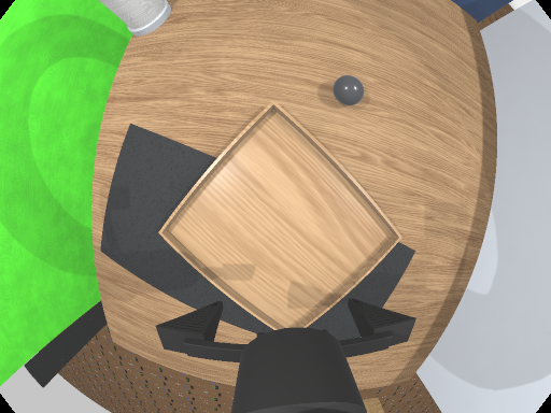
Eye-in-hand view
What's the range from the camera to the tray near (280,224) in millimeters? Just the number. 278
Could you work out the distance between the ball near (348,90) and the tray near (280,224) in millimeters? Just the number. 196
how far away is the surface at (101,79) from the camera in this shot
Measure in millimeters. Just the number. 320
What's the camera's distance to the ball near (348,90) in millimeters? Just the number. 218
